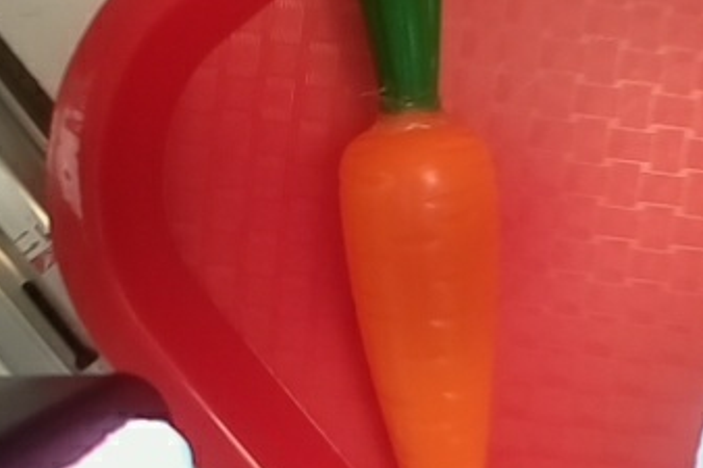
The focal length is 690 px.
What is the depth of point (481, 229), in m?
0.121
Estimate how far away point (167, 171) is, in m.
0.140
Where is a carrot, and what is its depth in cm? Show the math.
Position in the image: (417, 173)
Edges: (347, 261), (495, 256)
Size in pixels = √((495 - 347)² + (261 - 256)²) = 148 px
Physical size ≈ 2.6 cm
Depth = focal length × physical size / size in pixels = 690 × 2.6 / 148 = 12.1 cm
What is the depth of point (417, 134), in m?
0.118
